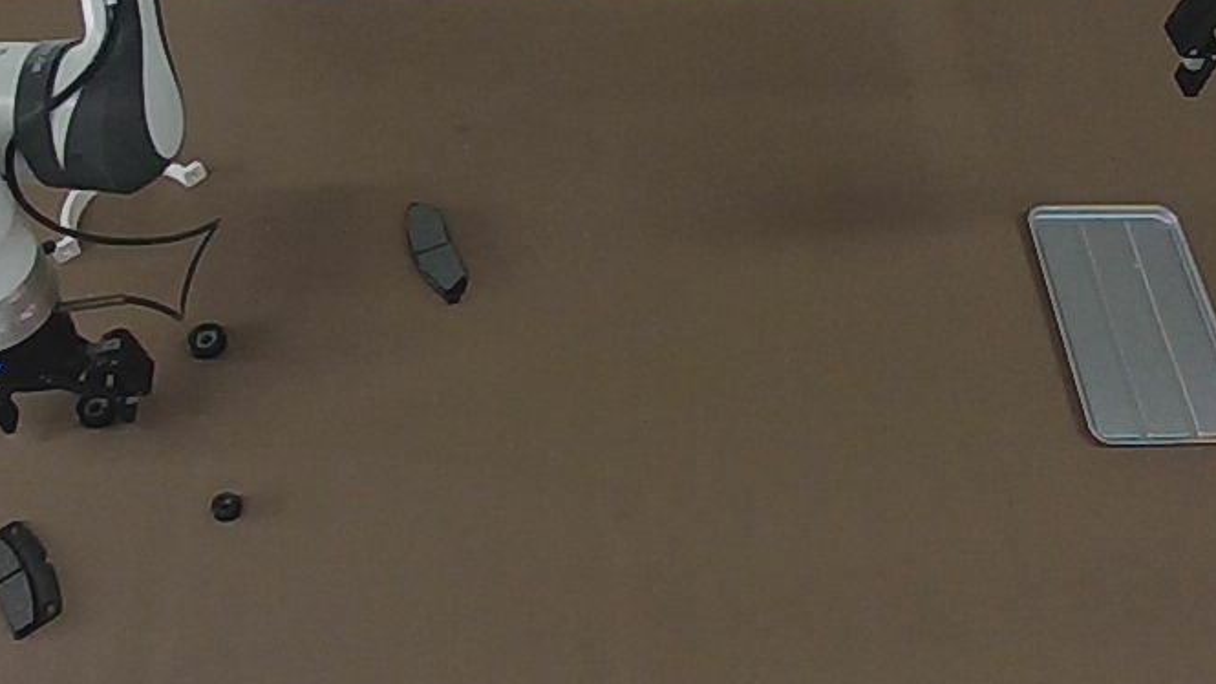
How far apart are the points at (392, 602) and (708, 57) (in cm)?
63.2
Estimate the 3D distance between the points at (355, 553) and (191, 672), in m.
0.14
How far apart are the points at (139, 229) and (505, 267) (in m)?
0.34
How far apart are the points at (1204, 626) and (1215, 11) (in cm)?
47.8
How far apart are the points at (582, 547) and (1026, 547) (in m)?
0.35
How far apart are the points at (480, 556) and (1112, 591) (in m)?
0.49
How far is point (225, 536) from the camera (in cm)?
87.8
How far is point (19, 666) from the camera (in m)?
0.82
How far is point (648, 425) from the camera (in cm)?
94.1
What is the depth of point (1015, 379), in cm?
97.0
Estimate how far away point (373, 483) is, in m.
0.91
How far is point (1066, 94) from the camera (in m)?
1.16
